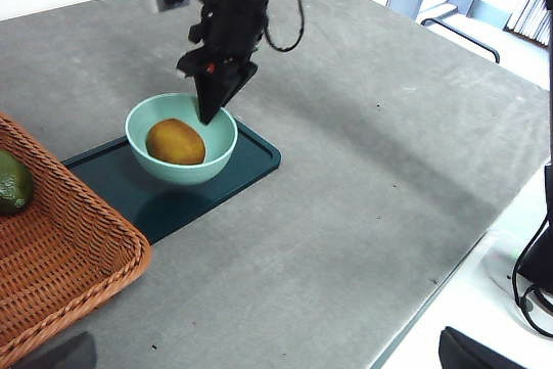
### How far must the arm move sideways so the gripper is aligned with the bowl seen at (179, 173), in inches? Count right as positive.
-3.9

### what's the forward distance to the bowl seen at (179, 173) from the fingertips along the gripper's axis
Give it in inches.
15.3

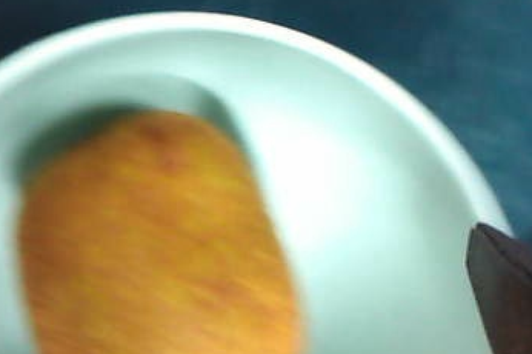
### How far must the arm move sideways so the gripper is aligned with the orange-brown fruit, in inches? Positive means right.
-0.5

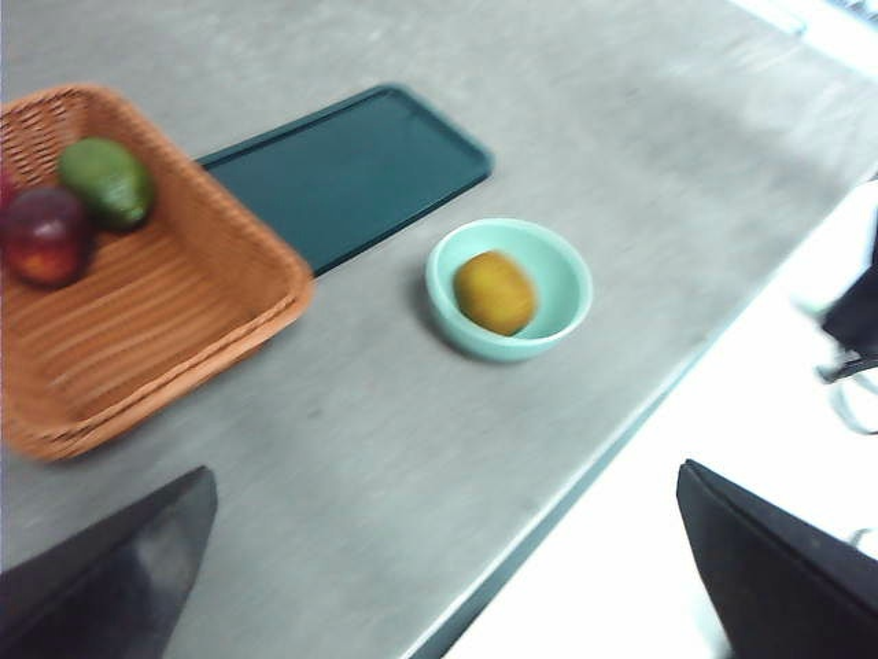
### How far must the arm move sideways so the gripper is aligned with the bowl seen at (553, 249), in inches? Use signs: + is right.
3.2

